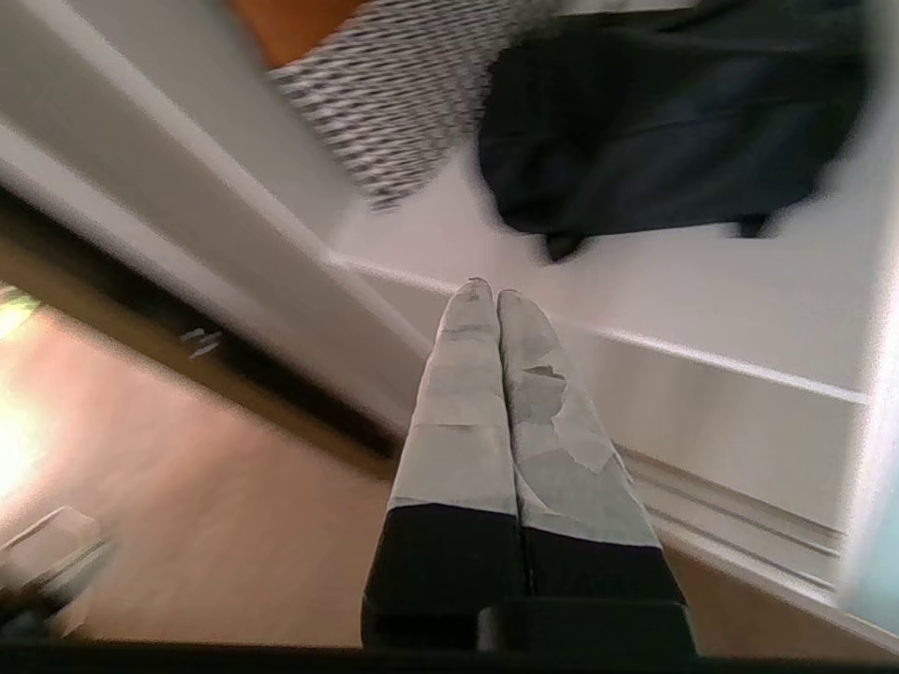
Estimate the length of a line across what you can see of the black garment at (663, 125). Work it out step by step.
Actual size ~ 32.5 cm
Opposite edges: (479, 147), (861, 102)
Apparent size = sqrt((861 - 479)**2 + (147 - 102)**2) = 385 px
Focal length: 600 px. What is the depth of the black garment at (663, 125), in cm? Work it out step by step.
Distance = focal length * actual size / apparent size = 600 * 32.5 / 385 = 50.6 cm
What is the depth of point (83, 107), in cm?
55.9
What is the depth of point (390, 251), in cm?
74.9
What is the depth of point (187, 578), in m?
1.349
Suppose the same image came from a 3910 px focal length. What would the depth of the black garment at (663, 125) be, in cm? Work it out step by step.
Distance = focal length * actual size / apparent size = 3910 * 32.5 / 385 = 330.1 cm
